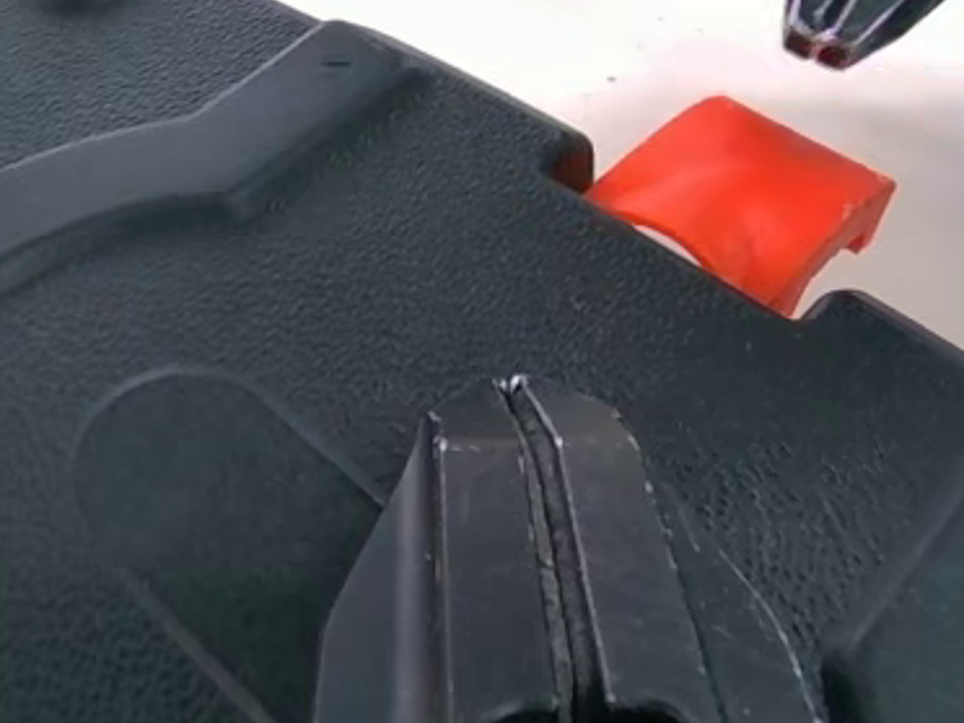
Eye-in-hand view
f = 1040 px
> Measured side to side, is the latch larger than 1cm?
yep
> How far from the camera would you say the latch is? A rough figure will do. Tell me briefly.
13cm or so.
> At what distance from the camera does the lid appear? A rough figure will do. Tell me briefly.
11cm from the camera.
